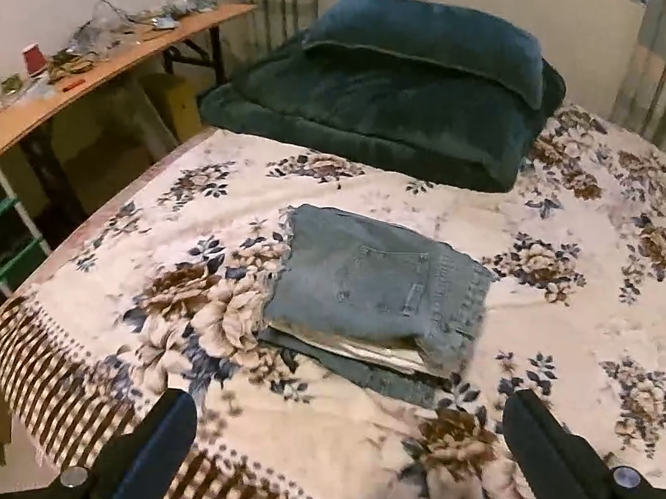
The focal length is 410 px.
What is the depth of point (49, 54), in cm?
112.1
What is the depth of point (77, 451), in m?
0.523
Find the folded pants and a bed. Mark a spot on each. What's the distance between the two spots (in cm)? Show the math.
Folded pants: at (381, 294), depth ≈ 55.9 cm
Bed: at (595, 331), depth ≈ 70.5 cm
Gap in the image plane ≈ 46.4 cm
Depth gap = 70.5 − 55.9 = 14.6 cm
Distance = √(gap in the image plane² + depth gap²) = √(46.4² + 14.6²) = 48.6 cm
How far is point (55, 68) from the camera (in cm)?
104.6
